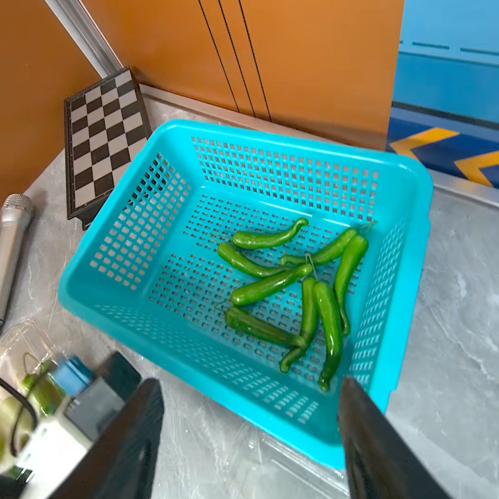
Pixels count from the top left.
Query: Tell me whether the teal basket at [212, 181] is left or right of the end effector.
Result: left
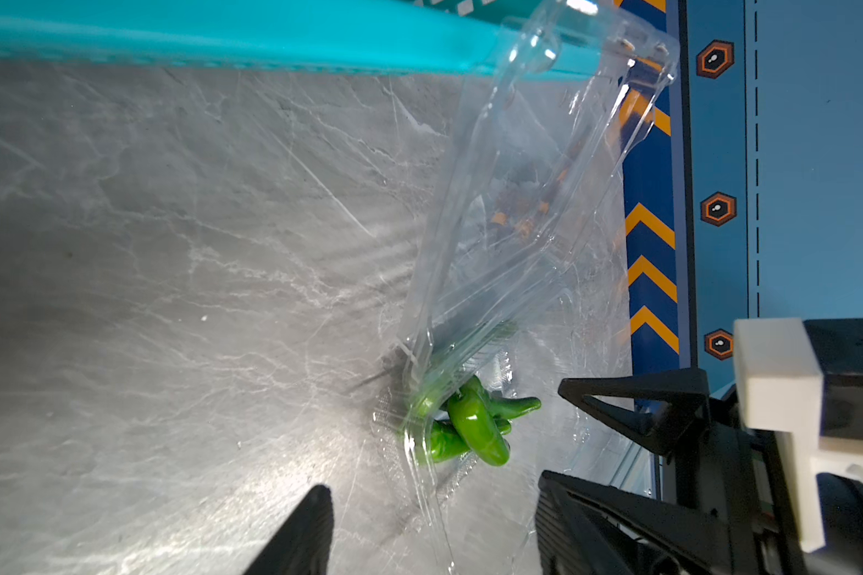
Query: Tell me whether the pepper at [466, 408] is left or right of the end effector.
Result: right
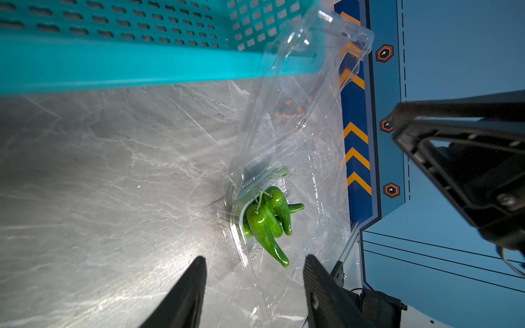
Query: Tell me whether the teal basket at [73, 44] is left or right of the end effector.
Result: left
